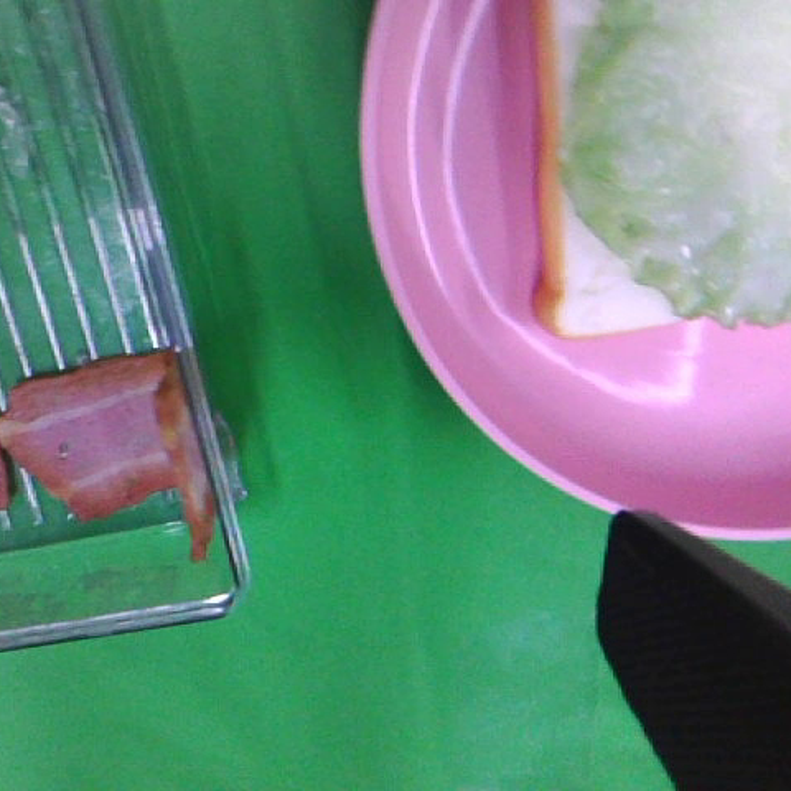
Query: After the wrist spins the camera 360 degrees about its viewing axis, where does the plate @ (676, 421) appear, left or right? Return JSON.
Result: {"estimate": "right"}
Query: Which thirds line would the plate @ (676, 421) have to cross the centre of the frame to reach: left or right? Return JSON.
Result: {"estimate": "left"}
